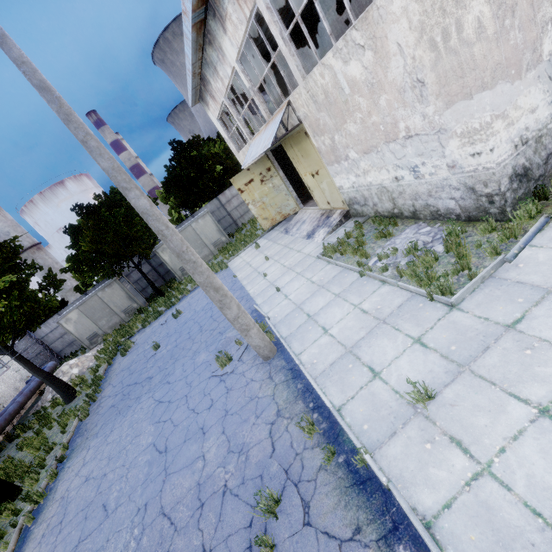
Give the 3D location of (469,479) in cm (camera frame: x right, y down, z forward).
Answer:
(230, 241, 328)

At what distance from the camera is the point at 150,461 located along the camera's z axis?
6.95 m

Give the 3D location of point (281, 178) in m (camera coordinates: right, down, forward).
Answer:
(0.34, -5.87, 16.56)

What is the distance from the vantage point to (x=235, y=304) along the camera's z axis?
22.5ft

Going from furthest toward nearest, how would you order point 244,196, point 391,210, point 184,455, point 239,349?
point 244,196 > point 391,210 > point 239,349 > point 184,455

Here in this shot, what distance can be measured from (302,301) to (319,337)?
210 cm

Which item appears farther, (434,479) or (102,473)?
(102,473)

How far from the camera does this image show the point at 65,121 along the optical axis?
5.14 metres

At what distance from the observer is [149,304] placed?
75.3 ft

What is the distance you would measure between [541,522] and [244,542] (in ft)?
12.3

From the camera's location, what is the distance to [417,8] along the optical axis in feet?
16.6

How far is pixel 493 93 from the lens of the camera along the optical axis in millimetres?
5379

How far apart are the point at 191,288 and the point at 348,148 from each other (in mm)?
13711

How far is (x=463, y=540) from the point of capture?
293cm

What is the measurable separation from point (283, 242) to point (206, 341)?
277 inches

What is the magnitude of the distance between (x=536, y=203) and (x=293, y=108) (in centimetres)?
826

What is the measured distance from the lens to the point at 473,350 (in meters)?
4.47

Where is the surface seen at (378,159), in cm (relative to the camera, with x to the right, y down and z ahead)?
(317, -359, 855)

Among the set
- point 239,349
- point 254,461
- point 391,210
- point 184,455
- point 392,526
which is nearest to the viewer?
point 392,526

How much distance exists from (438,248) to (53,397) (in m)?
20.1

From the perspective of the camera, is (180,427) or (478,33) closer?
(478,33)

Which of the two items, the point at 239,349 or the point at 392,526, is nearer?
the point at 392,526

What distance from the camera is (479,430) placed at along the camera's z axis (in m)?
3.60
